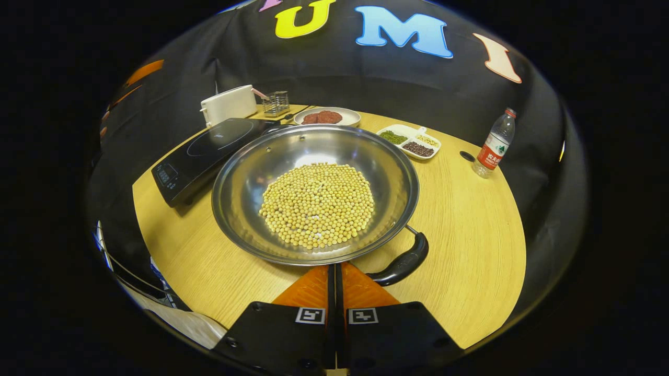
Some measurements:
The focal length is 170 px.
**Give an estimate of the distance between the white toaster at column 228, row 104 and the black induction cooktop at column 204, row 152.**
About 331 mm

**Let me know the depth of the white toaster at column 228, row 104.**
About 449 mm

**How far away from the viewer does the black induction cooktop at column 204, row 152 sit?**
About 282 mm

**Which has the larger depth value, the round wooden table at column 470, row 250 or the spot at column 332, row 80?**
The spot at column 332, row 80

**Please tell me the depth of the spot at column 381, row 181 as seen from the camera.**
About 240 mm

**How far is it from the round wooden table at column 470, row 250 over to the wide steel pot at column 316, row 194?**
About 266 mm

**Find the distance between the wide steel pot at column 316, row 194 and the camera.**
About 245 mm

**From where this photo was taken, how far away is the spot at column 233, row 263?**
About 177 mm

